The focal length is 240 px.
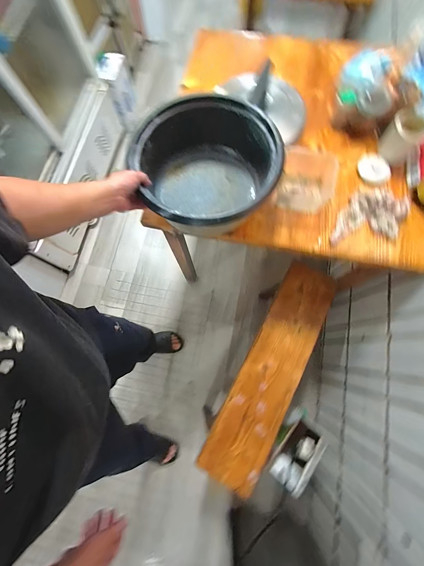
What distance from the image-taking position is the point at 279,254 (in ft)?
4.293

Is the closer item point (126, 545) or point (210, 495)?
point (126, 545)

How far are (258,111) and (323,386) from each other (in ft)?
3.422

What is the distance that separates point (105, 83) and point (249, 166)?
3.655 feet

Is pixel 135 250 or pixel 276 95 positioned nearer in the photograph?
pixel 276 95

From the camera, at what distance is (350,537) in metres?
0.798

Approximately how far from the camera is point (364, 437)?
796 mm

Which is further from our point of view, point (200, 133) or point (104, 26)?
point (104, 26)

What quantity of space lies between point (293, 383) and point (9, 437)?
79.8 cm

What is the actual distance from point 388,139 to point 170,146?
59.1 centimetres

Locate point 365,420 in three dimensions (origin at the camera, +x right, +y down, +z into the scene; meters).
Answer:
(0.503, 0.451, 0.801)

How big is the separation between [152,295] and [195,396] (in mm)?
557

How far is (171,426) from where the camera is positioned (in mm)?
1153

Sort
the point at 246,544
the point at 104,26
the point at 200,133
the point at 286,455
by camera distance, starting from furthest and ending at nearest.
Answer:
the point at 104,26, the point at 246,544, the point at 286,455, the point at 200,133

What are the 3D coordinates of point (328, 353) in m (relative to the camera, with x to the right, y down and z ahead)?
(0.524, 0.316, 1.098)

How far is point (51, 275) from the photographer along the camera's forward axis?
3.848 ft

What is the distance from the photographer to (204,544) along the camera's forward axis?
1.006 m

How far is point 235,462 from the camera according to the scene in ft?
2.543

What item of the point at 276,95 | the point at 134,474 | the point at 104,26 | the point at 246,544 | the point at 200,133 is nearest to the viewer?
the point at 200,133

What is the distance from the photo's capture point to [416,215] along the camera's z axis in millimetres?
665

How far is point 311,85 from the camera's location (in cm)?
81.4

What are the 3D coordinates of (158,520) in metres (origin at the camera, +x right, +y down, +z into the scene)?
(-0.220, 0.977, 1.003)

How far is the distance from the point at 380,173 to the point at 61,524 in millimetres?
1677
